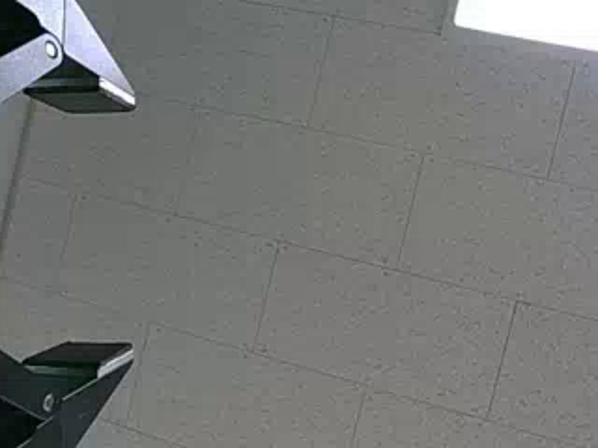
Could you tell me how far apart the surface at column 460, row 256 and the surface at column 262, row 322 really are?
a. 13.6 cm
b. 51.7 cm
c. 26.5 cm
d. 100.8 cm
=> b
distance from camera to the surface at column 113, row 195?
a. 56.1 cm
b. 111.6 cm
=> b
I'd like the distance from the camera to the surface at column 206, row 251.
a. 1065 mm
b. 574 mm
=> a
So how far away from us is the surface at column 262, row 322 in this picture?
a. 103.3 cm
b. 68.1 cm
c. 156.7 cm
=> a
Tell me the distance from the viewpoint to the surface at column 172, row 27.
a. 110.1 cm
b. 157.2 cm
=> a
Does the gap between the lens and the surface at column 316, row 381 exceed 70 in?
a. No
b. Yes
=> a
